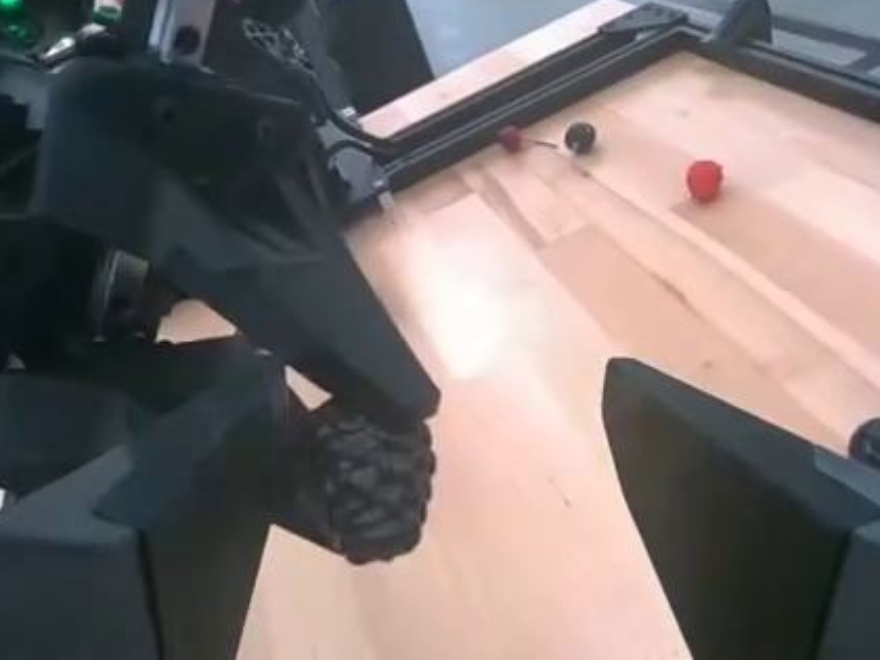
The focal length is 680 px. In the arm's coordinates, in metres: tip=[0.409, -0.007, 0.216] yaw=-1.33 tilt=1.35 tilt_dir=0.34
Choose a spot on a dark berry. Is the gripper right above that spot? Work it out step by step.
Dark berry: pixel (353, 468)
Spot straight below the gripper: below the picture
Gap right in the picture ≈ -0.022 m
Gap up in the picture ≈ -0.004 m
Picture right, in the arm's axes = (cos(yaw), sin(yaw)) = (cos(-1.33), sin(-1.33)) = (0.238, -0.971)
Picture up, in the arm's axes = (-sin(yaw), cos(yaw)) = (0.971, 0.238)
Move = gap right × picture right + gap up × picture up = -0.022 × (0.238, -0.971) + (-0.004) × (0.971, 0.238) = (-0.009, 0.020) m
Goal = tip + move = (0.409, -0.007) + (-0.009, 0.020) = (0.400, 0.013) m
Length of the move = √((-0.009)² + 0.020²) = 0.022 m
Lined up (within 0.02 m)? 0.022 ≥ 0.02, so no
